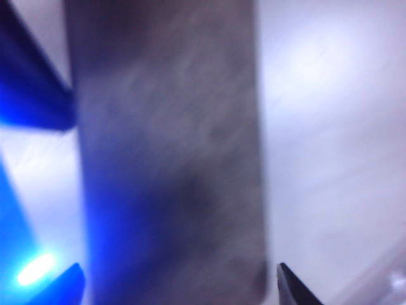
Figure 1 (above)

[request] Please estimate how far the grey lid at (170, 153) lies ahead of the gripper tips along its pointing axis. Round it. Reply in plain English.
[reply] Along where the gripper points, the separation between its tips and the grey lid at (170, 153) is 5 centimeters.
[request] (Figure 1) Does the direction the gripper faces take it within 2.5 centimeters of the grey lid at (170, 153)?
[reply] yes
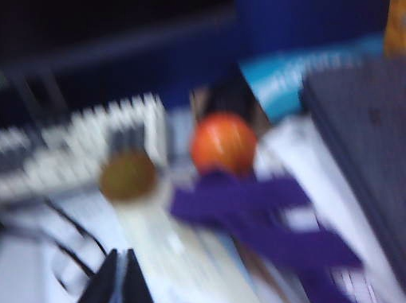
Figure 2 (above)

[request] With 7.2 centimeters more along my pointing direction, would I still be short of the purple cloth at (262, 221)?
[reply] yes
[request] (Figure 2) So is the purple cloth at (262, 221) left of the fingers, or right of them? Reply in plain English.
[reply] Relative to the end effector, the purple cloth at (262, 221) falls on the right.
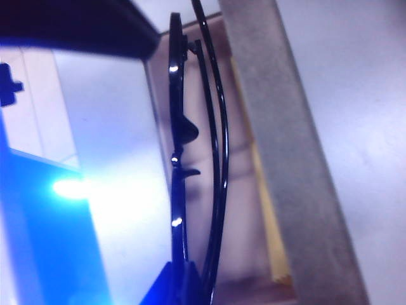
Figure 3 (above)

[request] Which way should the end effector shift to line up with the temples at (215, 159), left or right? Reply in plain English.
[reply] From the hand's current position, the temples at (215, 159) is to the right.
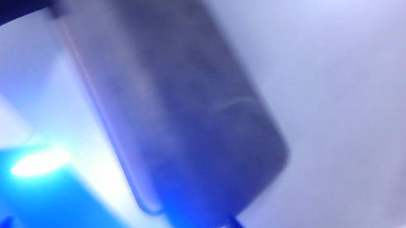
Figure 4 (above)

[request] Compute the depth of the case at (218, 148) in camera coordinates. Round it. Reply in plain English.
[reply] The z-distance from the camera to the case at (218, 148) is 16 centimeters.
